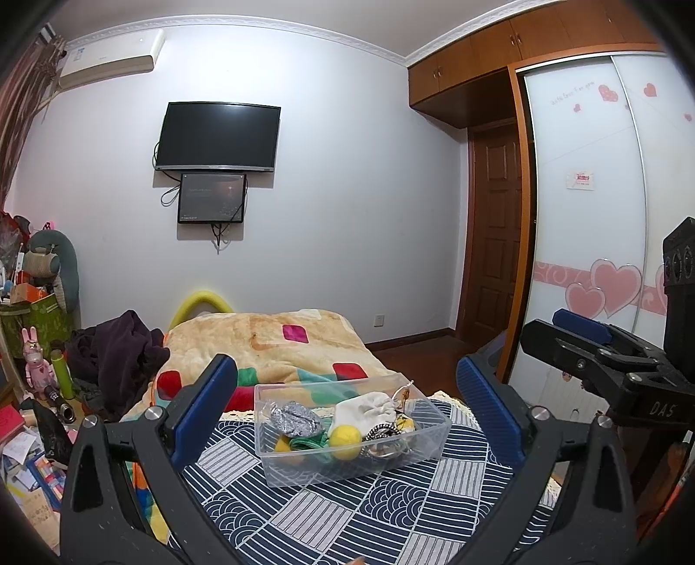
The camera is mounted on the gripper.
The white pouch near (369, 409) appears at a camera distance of 35.5 centimetres.
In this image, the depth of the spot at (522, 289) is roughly 118.1 centimetres.
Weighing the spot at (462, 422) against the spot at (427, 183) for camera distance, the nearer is the spot at (462, 422).
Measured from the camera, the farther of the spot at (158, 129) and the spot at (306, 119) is the spot at (306, 119).
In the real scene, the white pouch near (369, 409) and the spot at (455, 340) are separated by 227.0 centimetres, point to point.
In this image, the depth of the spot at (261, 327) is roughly 87.0 centimetres.
